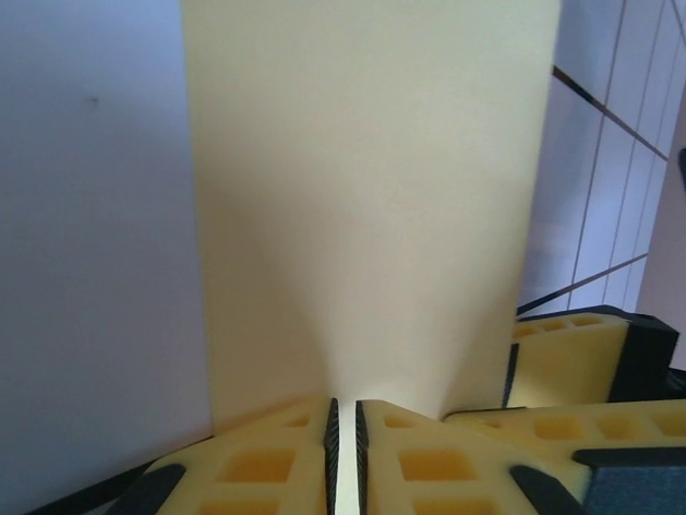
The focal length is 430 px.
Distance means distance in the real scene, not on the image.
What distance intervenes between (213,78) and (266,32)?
0.01 metres

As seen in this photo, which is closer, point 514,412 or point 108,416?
point 108,416

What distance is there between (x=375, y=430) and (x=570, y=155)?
0.18 metres

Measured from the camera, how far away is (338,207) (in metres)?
0.09

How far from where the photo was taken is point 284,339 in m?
0.09

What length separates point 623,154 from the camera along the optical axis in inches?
11.43

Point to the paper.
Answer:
[366,194]

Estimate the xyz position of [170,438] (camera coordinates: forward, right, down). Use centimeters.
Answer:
(7.3, -2.9, 3.1)

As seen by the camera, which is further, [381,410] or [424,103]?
[424,103]

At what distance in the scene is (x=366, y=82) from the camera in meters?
0.09

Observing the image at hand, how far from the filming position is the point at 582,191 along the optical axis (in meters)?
0.23

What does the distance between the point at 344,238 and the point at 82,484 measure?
63 mm

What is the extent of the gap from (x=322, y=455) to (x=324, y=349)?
0.100 ft

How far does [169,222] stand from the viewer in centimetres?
6.6

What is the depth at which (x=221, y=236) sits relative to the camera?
2.91 inches

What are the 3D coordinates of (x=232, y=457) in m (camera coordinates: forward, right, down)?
(0.069, -0.018, 0.032)

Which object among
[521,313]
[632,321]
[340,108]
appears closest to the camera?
[340,108]

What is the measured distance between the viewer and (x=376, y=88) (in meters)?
0.09
